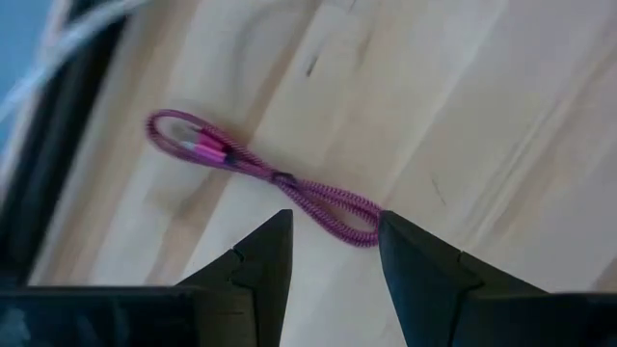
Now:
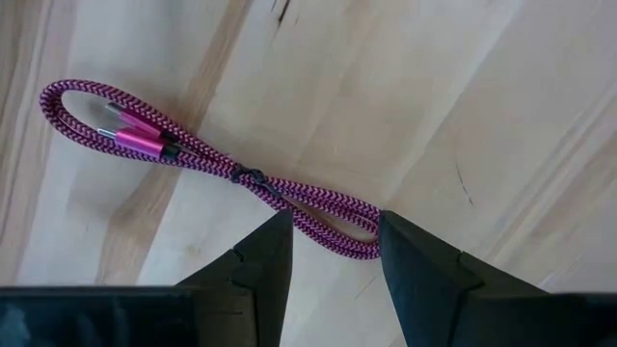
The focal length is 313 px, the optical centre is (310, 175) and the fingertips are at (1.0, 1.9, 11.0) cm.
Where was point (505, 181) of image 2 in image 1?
[469, 186]
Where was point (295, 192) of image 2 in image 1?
[315, 190]
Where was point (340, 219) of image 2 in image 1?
[347, 212]
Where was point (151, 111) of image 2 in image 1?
[219, 131]
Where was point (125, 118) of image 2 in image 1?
[200, 135]
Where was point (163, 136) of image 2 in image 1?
[224, 149]
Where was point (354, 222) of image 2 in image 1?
[358, 215]
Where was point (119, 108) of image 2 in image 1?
[196, 129]
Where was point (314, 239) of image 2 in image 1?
[327, 229]
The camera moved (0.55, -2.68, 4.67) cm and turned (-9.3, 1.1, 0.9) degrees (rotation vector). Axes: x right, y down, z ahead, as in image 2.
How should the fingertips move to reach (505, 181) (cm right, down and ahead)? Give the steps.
In image 1: (469, 186)
Lens distortion: small
Without the rotation = (469, 186) rotated by (9.3, -1.1, -0.9) degrees = (463, 133)
Parallax in y = 133 - 181 = -48 px
Pixels from centre = 133 - 175 = -42 px
Depth = (focal length * move down - pixels from centre * move ahead) / parallax = (313 * (-2.68) - (-42) * 4.67) / (-48) = (-838.84 - (-196.14)) / (-48) = -642.7 / (-48) = 13.4 cm
Right of the camera = (x - centre x) * depth / focal length = (505 - 310) * 13.4 / 313 = 8.3 cm
Down from the camera = (y - centre y) * depth / focal length = (181 - 175) * 13.4 / 313 = 0.3 cm
Offset = (right, down, depth) - fingertips = (8.3, 0.3, 13.4) - (1.0, 1.9, 11.0) = (7.3, -1.6, 2.4) cm
Would the fingertips close on that exact spot? no
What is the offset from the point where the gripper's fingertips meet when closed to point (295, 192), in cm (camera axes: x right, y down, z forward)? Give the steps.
In image 1: (315, 190)
Lens distortion: small
Without the rotation = (315, 190) rotated by (9.3, -1.1, -0.9) degrees = (309, 139)
Parallax in y = 139 - 192 = -53 px
Pixels from centre = 139 - 175 = -36 px
Depth = (focal length * move down - pixels from centre * move ahead) / parallax = (313 * (-2.68) - (-36) * 4.67) / (-53) = (-838.84 - (-168.12)) / (-53) = -670.72 / (-53) = 12.7 cm
Right of the camera = (x - centre x) * depth / focal length = (295 - 310) * 12.7 / 313 = -0.6 cm
Down from the camera = (y - centre y) * depth / focal length = (192 - 175) * 12.7 / 313 = 0.7 cm
Offset = (right, down, depth) - fingertips = (-0.6, 0.7, 12.7) - (1.0, 1.9, 11.0) = (-1.6, -1.2, 1.7) cm
Would the fingertips close on that exact spot? no
